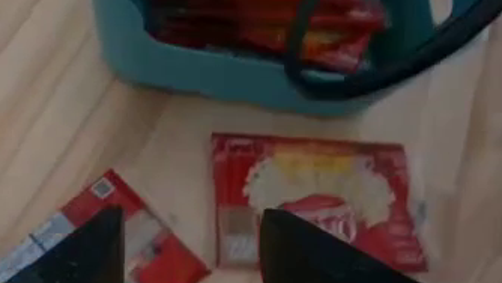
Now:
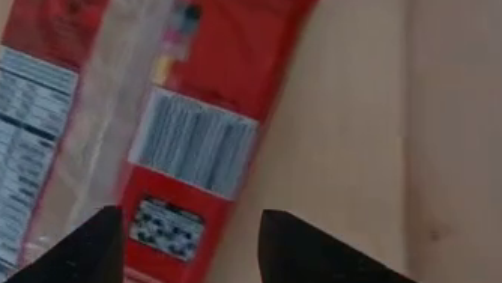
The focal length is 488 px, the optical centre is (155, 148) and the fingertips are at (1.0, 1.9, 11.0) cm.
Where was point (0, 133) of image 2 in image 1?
[34, 252]
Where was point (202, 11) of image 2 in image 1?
[161, 252]
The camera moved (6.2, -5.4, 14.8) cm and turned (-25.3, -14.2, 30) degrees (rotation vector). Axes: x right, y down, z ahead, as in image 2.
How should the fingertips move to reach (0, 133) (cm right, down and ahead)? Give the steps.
Same point in image 1: (34, 252)
Lens distortion: small
Corrected for the turn = (34, 252) rotated by (25.3, 14.2, -30) degrees = (165, 56)
Parallax in x = 165 - 0 = 165 px
Pixels from centre = 165 - 155 = 10 px
Depth = (focal length * move right - pixels from centre * move ahead) / parallax = (488 * 6.2 - 10 * 14.8) / 165 = (3025.6 - 148) / 165 = 2877.6 / 165 = 17.4 cm
Right of the camera = (x - centre x) * depth / focal length = (0 - 155) * 17.4 / 488 = -5.5 cm
Down from the camera = (y - centre y) * depth / focal length = (133 - 148) * 17.4 / 488 = -0.5 cm
Offset = (right, down, depth) - fingertips = (-5.5, -0.5, 17.4) - (1.0, 1.9, 11.0) = (-6.5, -2.4, 6.4) cm
Between the fingers? no
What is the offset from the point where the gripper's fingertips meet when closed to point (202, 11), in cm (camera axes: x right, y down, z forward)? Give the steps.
Same point in image 1: (161, 252)
Lens distortion: small
Corrected for the turn = (161, 252) rotated by (25.3, 14.2, -30) degrees = (278, -10)
Parallax in x = 278 - 202 = 76 px
Pixels from centre = 278 - 155 = 123 px
Depth = (focal length * move right - pixels from centre * move ahead) / parallax = (488 * 6.2 - 123 * 14.8) / 76 = (3025.6 - 1820.4) / 76 = 1205.2 / 76 = 15.9 cm
Right of the camera = (x - centre x) * depth / focal length = (202 - 155) * 15.9 / 488 = 1.5 cm
Down from the camera = (y - centre y) * depth / focal length = (11 - 148) * 15.9 / 488 = -4.5 cm
Offset = (right, down, depth) - fingertips = (1.5, -4.5, 15.9) - (1.0, 1.9, 11.0) = (0.5, -6.4, 4.9) cm
Between the fingers? no
